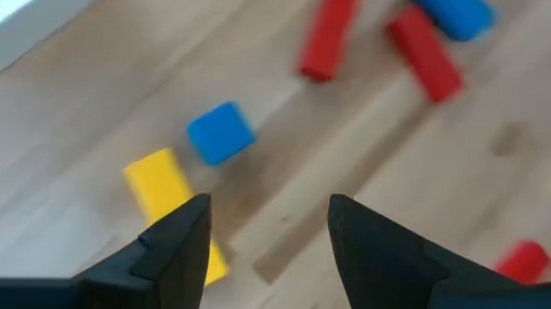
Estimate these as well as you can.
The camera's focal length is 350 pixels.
Width-wise, the red block at 410,29 comes in at 3 centimetres.
The estimated width of the small blue cube at 221,135 is 3 centimetres.
The estimated depth of the small blue cube at 221,135 from the camera is 22 centimetres.
In the comparison between the red block at 410,29 and the yellow block at 156,178, the closer to the camera is the yellow block.
The actual length of the red block at 410,29 is close to 7 centimetres.
Measured in 3D, the distance from the yellow block at 156,178 to the red block at 410,29 is 22 centimetres.
